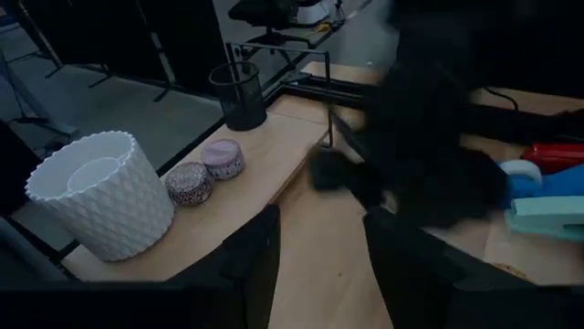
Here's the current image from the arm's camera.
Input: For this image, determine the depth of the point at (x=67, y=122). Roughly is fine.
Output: About 2.3 m.
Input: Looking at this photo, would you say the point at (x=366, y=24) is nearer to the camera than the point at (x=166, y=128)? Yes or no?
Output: No.
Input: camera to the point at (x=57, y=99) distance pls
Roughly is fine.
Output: About 2.7 m.
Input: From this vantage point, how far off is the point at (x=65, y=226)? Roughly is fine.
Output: About 0.3 m.
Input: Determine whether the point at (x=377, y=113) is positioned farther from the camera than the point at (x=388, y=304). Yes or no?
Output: Yes.
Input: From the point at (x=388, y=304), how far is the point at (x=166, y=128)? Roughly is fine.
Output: About 2.2 m.
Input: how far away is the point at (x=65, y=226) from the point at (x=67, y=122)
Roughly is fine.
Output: About 2.5 m.
